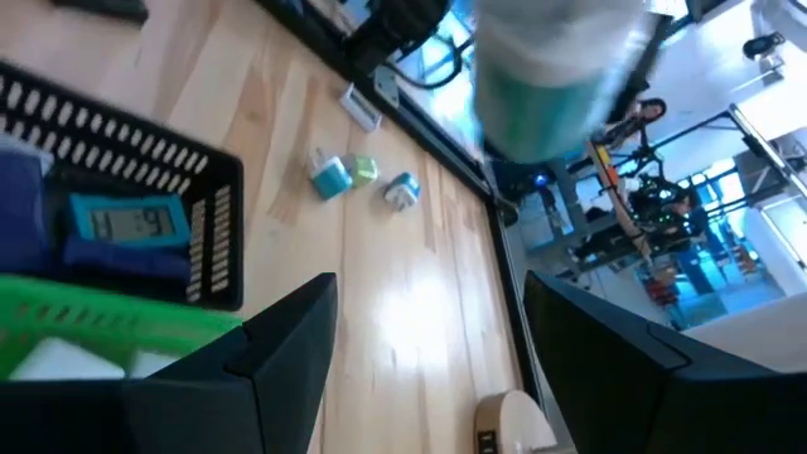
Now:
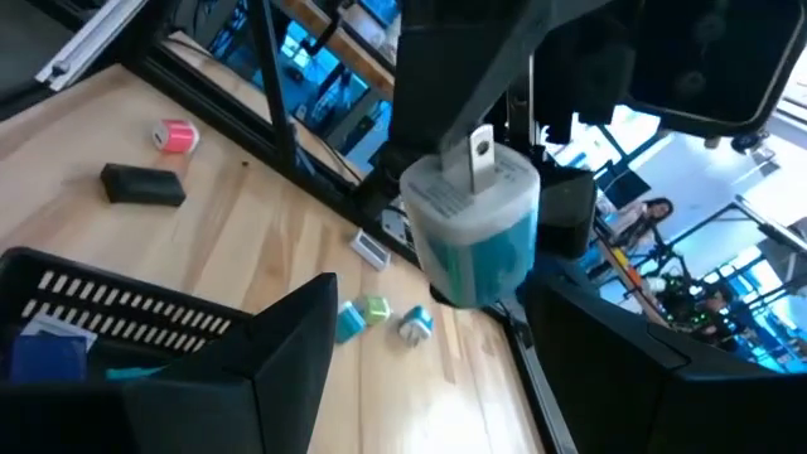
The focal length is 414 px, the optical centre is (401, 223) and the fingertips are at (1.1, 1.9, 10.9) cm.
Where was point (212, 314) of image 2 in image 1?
[187, 149]
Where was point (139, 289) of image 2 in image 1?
[101, 110]
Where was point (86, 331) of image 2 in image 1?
[40, 150]
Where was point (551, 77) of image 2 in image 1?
out of view
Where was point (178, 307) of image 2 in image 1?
[146, 136]
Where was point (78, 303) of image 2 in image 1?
[25, 115]
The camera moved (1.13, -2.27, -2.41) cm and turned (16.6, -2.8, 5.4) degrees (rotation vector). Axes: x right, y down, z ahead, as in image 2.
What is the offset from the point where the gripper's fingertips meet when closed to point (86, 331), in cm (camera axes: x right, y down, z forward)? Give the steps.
Match in image 1: (40, 150)
Lens distortion: small, but the shift is too small to rely on once the turn is undone
Depth by eye ≈ 25.3 cm
Right of the camera ≈ -19.6 cm
Down from the camera ≈ 6.7 cm
Offset = (right, down, depth) - fingertips = (-19.6, 6.7, 25.3) - (1.1, 1.9, 10.9) = (-20.7, 4.8, 14.4) cm
If I closed now, would that point be between the fingertips? no
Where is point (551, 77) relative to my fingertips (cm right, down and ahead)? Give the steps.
Match in image 1: out of view, so can't triangulate
Depth by eye ≈ 14.6 cm
Right of the camera = (x - centre x) * depth / focal length = (551 - 401) * 14.6 / 414 = 5.3 cm
Down from the camera = (y - centre y) * depth / focal length = (77 - 223) * 14.6 / 414 = -5.1 cm
Offset = (right, down, depth) - fingertips = (5.3, -5.1, 14.6) - (1.1, 1.9, 10.9) = (4.2, -7.0, 3.7) cm
If I closed now, would that point be between the fingertips? no
